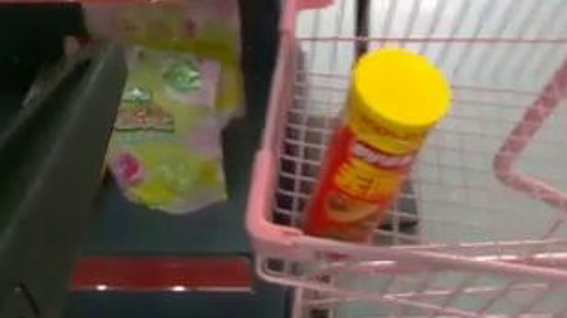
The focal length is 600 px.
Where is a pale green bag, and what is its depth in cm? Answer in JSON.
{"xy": [162, 105], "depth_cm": 60.8}
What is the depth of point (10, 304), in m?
0.07
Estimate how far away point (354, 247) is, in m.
0.42
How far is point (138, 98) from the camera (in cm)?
61.4
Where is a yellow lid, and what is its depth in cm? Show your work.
Pixel: (400, 89)
Endpoints: (355, 72), (448, 107)
Size in the image = √((448 − 355)² + (107 − 72)²) = 99 px
Real size ≈ 6.7 cm
Distance = focal length × real size ÷ size in the image = 600 × 6.7 ÷ 99 = 40.6 cm
